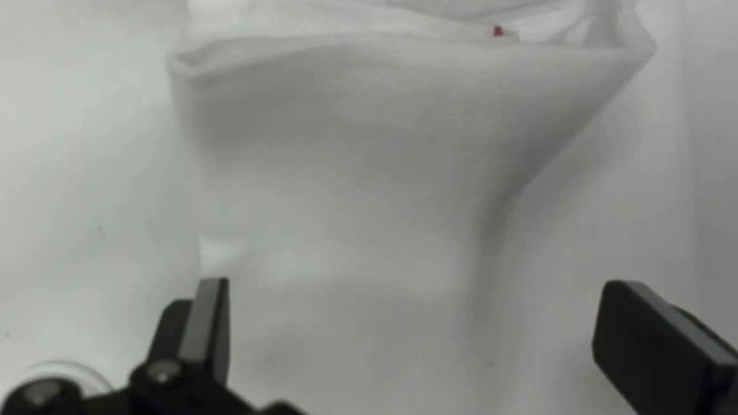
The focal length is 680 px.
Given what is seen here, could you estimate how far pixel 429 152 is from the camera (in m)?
0.18

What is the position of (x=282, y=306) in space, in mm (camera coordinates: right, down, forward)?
(-25, 29, 196)

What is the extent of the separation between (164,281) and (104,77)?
0.229ft

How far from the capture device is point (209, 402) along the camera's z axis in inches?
4.16

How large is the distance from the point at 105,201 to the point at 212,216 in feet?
0.17

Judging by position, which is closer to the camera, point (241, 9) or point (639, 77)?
point (241, 9)

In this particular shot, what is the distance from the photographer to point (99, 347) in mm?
224

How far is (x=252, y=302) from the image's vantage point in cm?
19.5

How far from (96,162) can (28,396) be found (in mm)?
127

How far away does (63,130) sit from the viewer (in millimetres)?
212

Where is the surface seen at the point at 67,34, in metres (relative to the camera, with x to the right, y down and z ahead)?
(-0.096, -0.055, 0.207)

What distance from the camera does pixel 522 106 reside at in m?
0.17

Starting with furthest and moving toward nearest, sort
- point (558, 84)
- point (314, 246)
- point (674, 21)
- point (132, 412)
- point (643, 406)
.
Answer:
point (674, 21) > point (314, 246) > point (558, 84) > point (643, 406) > point (132, 412)

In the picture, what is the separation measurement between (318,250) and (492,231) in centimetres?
5.0

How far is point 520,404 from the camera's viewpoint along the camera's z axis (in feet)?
0.69

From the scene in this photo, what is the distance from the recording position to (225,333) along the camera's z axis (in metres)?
0.14

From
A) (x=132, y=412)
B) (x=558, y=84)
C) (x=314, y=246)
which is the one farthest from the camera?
(x=314, y=246)

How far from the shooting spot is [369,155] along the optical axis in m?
0.18

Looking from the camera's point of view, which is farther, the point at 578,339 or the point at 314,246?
the point at 578,339

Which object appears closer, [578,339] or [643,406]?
[643,406]

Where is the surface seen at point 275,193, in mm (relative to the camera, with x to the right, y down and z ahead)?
(-26, -4, 184)

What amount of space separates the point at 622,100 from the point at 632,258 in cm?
4.8

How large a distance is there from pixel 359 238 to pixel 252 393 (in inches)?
2.31
